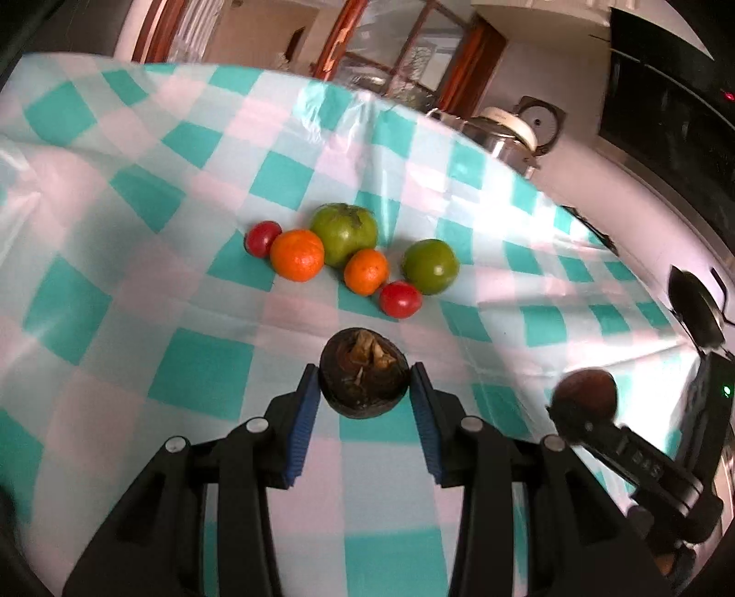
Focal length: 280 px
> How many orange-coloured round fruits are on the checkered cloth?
There are two orange-coloured round fruits.
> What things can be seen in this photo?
Several round fruits or vegetables, a checkered cloth, black grippers, a metal pot and a dark screen are in view.
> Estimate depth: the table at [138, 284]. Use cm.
15.5 cm
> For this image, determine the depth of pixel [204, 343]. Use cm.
15.7 cm
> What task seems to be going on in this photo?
Picking up round produce with grippers
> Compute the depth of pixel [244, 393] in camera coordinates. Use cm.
14.6 cm
